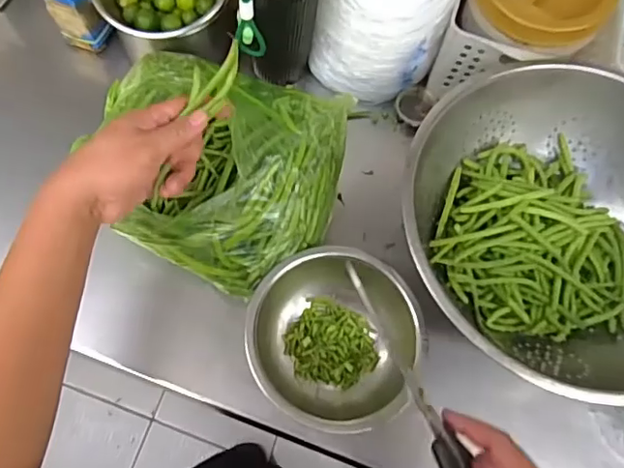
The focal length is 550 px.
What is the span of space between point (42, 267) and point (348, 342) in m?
0.32

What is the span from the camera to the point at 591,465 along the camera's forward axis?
594 millimetres

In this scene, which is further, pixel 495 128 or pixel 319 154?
pixel 495 128

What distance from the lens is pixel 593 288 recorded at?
61.4cm

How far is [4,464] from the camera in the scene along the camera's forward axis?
0.35 m

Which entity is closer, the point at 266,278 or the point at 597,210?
the point at 266,278

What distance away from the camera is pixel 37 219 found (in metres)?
0.40

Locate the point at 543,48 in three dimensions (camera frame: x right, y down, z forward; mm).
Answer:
(239, -195, 578)

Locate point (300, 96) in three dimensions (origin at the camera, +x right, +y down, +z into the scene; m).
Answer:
(-0.014, -0.157, 0.610)

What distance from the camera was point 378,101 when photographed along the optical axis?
2.309ft

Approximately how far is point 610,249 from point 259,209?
1.287 feet

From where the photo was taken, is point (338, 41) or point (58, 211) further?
point (338, 41)

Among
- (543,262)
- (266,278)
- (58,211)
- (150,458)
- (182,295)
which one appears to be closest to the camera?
(58,211)

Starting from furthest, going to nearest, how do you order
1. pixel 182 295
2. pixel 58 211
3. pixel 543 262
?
pixel 182 295 > pixel 543 262 > pixel 58 211

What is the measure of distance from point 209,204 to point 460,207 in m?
0.28

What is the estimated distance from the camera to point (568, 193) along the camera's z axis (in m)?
0.63

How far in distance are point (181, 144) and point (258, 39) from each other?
0.24 m

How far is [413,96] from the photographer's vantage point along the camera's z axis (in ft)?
2.35

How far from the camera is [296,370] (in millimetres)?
582

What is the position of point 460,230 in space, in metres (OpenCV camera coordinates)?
(0.157, -0.006, 0.597)

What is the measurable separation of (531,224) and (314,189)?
237 mm

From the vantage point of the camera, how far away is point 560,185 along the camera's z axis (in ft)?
2.10

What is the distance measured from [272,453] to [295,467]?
0.07m
